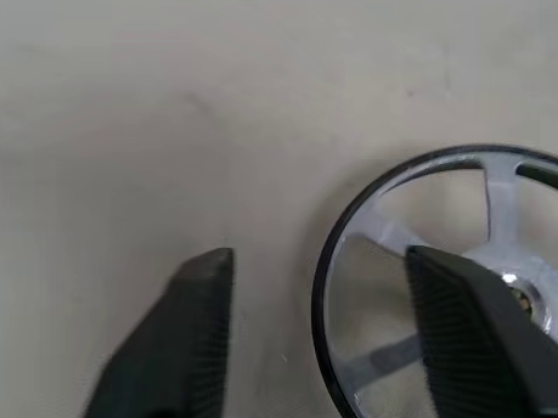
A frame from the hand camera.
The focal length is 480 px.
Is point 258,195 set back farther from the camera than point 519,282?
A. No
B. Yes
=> B
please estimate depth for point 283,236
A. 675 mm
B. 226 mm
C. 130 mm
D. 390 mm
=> C
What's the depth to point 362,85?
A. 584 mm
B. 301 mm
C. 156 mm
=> C
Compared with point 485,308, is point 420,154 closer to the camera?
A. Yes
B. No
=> B
